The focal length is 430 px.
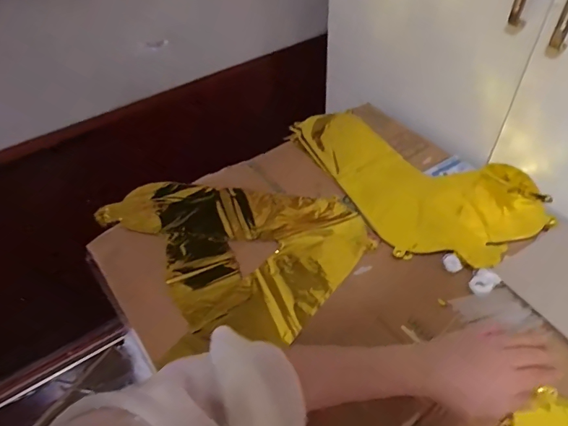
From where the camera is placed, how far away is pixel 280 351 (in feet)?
1.341

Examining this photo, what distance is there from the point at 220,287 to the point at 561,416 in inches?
16.23

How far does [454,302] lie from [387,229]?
13.4 cm

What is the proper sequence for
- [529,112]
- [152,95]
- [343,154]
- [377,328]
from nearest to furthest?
[377,328] → [529,112] → [343,154] → [152,95]

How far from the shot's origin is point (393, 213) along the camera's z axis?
0.640m

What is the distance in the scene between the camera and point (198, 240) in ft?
2.084

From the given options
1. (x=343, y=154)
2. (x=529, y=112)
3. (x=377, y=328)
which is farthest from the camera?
(x=343, y=154)

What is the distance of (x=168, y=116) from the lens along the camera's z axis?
1.007m

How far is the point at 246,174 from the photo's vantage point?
740 millimetres

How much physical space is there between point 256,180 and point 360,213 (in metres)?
0.200

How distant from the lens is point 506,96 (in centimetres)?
63.5

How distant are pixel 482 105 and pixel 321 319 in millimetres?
434

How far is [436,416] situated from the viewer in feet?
1.504

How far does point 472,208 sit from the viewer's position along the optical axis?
653 millimetres

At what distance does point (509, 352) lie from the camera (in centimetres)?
42.0

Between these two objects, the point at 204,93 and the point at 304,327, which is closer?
the point at 304,327

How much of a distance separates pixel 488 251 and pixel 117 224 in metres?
0.556

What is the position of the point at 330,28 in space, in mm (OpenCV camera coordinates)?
(105, -418, 968)

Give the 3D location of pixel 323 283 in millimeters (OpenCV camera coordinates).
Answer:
(53, 95, 574)

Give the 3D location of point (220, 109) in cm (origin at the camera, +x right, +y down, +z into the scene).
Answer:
(-16.2, -26.5, 109.5)

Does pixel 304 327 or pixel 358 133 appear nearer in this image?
pixel 304 327

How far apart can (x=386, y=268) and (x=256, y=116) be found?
70.5cm

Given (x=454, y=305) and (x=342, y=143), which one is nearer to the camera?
(x=454, y=305)
